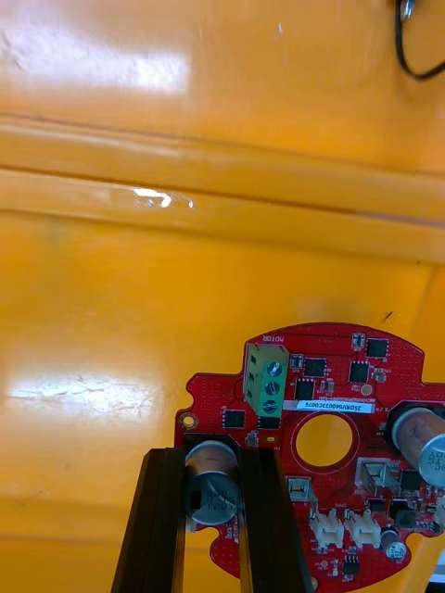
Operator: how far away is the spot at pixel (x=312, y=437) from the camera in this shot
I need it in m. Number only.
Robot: 0.257
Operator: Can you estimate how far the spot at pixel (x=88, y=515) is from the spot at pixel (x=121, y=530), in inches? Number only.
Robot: 1.2
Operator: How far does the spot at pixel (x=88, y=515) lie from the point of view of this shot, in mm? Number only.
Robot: 282
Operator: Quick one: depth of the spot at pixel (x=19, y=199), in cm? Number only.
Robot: 13.8
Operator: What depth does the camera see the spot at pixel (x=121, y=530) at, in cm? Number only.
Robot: 28.8
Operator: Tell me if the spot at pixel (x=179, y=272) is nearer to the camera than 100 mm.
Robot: no
